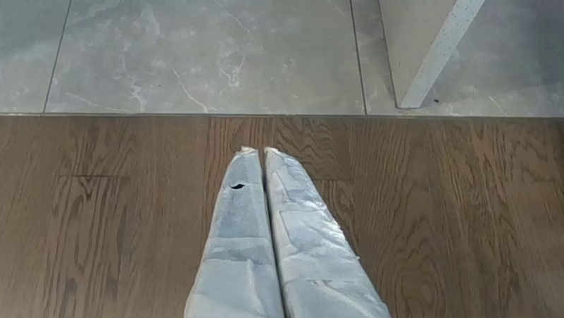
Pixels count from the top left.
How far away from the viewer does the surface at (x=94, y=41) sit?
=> Roughly 36.1 inches.
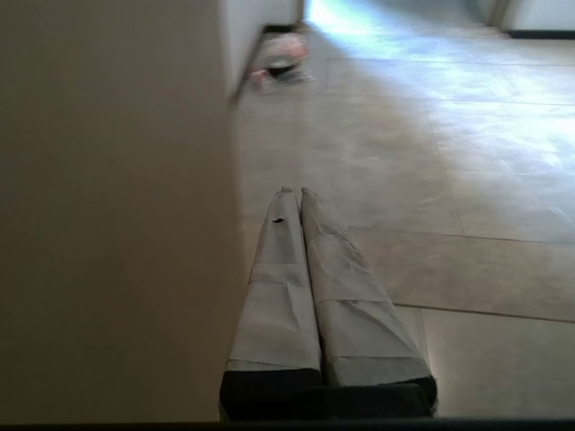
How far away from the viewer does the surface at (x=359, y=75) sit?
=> Roughly 73.2 inches.
